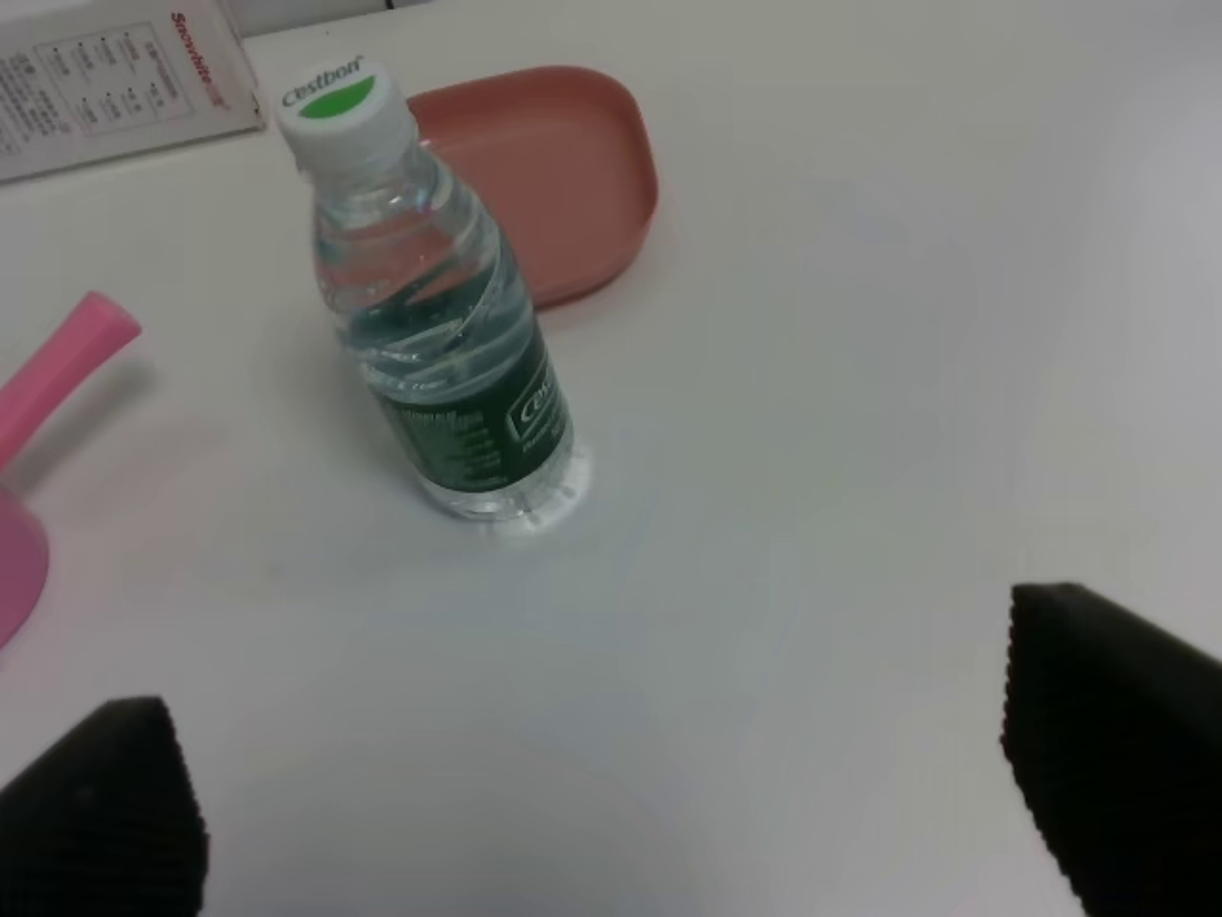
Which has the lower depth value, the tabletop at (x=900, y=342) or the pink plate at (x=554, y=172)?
the tabletop
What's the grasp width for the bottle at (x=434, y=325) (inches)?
2.0 in
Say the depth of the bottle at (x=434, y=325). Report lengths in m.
0.302 m
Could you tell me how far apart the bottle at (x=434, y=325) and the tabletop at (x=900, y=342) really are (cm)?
17.4 cm
